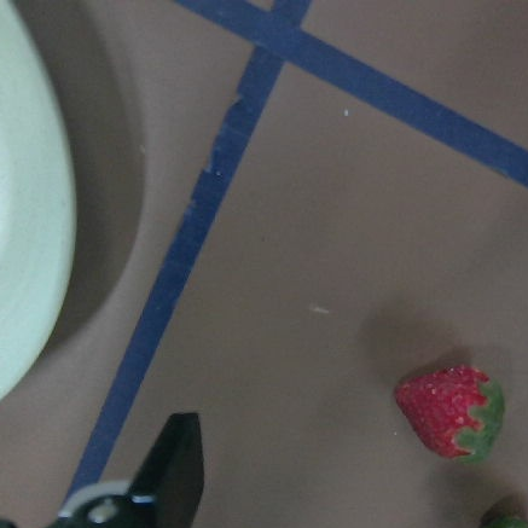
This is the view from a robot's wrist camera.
> The gripper needs to line up with the plate @ (x=3, y=184); what side-to-side move does that take?
11.2 centimeters to the left.
> Give the up/down error between the gripper's forward axis and the plate @ (x=3, y=184), measured in the wrist camera view.
Go 6.6 centimeters up.
> How far in front of the tool tip does the plate @ (x=3, y=184) sit along the gripper's pointing direction, ignoring sideways offset?
Still 2.6 centimeters.
